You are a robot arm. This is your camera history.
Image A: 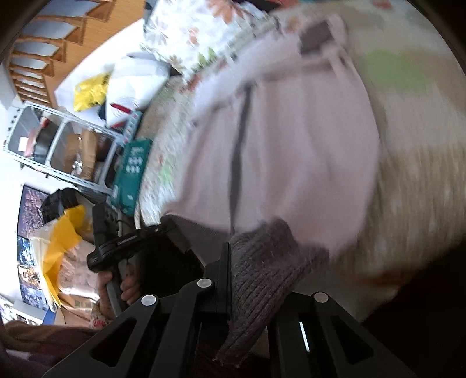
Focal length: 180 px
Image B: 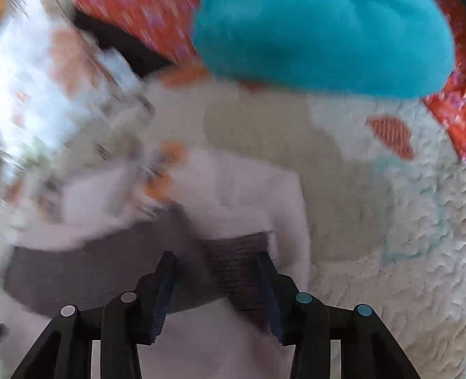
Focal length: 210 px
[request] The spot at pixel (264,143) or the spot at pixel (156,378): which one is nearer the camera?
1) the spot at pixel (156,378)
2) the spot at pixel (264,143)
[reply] 1
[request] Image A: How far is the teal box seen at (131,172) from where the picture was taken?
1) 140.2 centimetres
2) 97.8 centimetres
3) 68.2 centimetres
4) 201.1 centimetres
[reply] 3
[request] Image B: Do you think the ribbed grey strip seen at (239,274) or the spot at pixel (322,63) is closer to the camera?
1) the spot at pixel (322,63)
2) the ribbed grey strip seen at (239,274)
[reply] 2
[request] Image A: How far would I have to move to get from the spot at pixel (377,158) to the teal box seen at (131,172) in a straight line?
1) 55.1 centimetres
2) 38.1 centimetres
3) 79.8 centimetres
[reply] 3
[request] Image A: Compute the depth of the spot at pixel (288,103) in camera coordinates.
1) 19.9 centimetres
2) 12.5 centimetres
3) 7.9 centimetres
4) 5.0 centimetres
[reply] 1
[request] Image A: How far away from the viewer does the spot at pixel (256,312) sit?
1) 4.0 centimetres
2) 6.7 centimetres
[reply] 2
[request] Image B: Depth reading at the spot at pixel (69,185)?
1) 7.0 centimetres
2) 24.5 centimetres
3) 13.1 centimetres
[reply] 2
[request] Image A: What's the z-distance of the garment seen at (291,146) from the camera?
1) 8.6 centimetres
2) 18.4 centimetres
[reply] 2
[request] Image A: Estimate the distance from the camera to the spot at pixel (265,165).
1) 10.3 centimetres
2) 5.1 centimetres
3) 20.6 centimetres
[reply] 3
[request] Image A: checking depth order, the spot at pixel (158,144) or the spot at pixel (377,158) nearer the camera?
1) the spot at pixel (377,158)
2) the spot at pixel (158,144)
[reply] 1
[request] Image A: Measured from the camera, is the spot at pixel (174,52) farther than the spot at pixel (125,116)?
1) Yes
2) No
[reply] 2
